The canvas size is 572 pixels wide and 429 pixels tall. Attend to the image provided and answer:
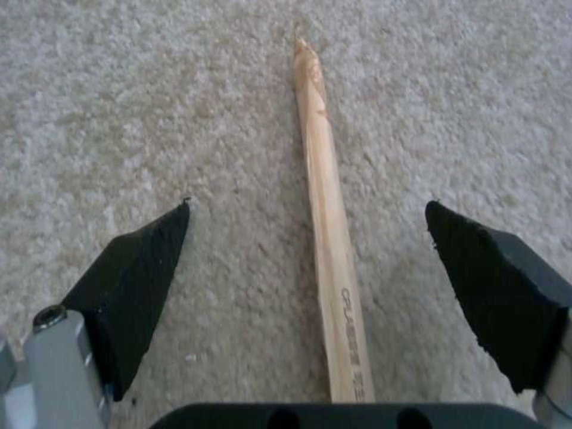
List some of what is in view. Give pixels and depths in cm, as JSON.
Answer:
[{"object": "wooden stick", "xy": [328, 238], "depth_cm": 10.8}]

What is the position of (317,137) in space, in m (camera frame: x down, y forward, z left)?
(-0.025, 0.126, -0.013)

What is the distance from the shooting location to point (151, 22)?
166mm

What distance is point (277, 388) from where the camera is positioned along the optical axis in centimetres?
10.1

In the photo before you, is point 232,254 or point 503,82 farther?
point 503,82

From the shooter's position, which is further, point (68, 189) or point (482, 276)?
point (68, 189)

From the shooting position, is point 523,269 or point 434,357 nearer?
point 523,269

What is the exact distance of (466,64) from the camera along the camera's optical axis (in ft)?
0.61

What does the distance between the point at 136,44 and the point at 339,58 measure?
117mm

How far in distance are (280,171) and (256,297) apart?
47 mm

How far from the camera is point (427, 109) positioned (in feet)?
0.54

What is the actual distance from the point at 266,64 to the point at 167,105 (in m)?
0.06

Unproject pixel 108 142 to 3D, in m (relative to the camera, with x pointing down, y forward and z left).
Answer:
(-0.025, 0.131, 0.083)

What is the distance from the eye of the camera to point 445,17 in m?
0.20

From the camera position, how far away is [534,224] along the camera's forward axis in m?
0.14

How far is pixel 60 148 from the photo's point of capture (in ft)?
0.42

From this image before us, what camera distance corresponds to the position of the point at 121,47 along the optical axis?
156 millimetres
